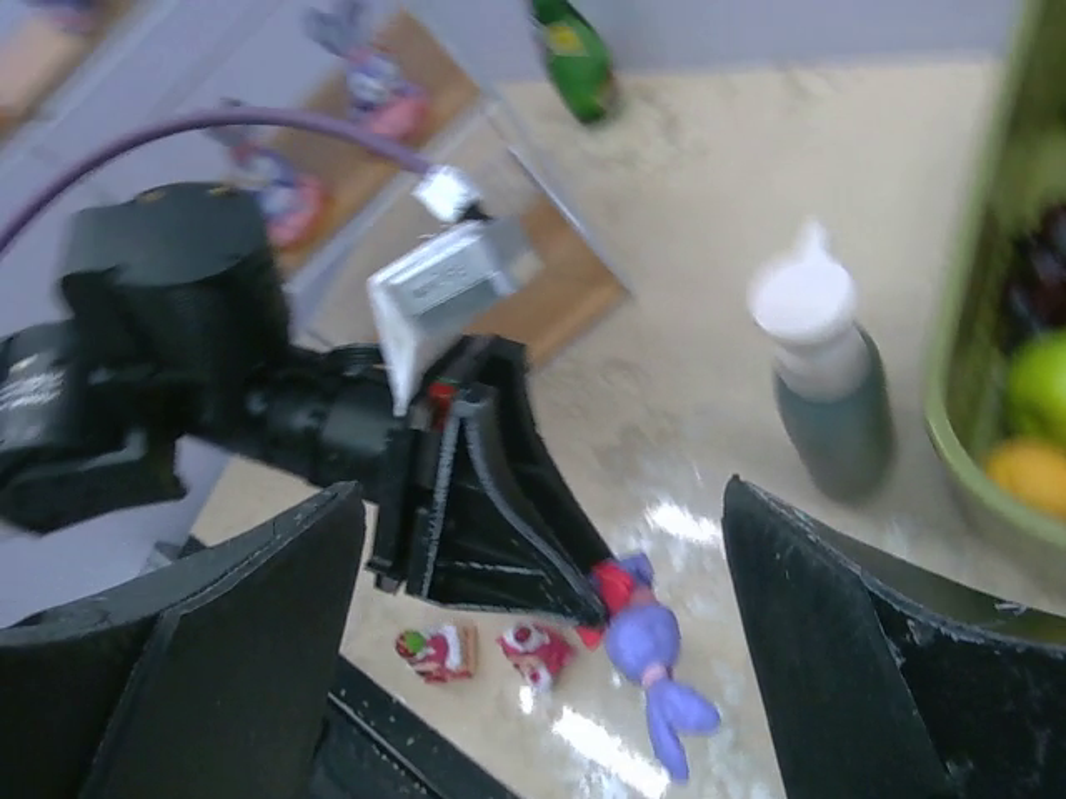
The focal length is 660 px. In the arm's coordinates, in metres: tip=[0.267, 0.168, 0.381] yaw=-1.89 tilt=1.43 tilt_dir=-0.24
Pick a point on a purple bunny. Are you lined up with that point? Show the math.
Purple bunny: pixel (642, 641)
Going straight down, the gripper lands at: (807, 689)
Offset right in the picture ≈ -0.028 m
Offset up in the picture ≈ -0.007 m, ignoring height (the point only appears above the landing spot because of the viewpoint)
Picture right, in the arm's axes = (cos(yaw), sin(yaw)) = (cos(-1.89), sin(-1.89)) = (-0.314, -0.949)
Picture up, in the arm's axes = (-sin(yaw), cos(yaw)) = (0.949, -0.314)
Move = offset right × picture right + offset up × picture up = -0.028 × (-0.314, -0.949) + (-0.007) × (0.949, -0.314) = (0.002, 0.029) m
New position = tip + move = (0.267, 0.168) + (0.002, 0.029) = (0.269, 0.197) m
Distance to move = √(0.002² + 0.029²) = 0.029 m
Lined up (within 0.02 m)? 0.029 ≥ 0.02, so no
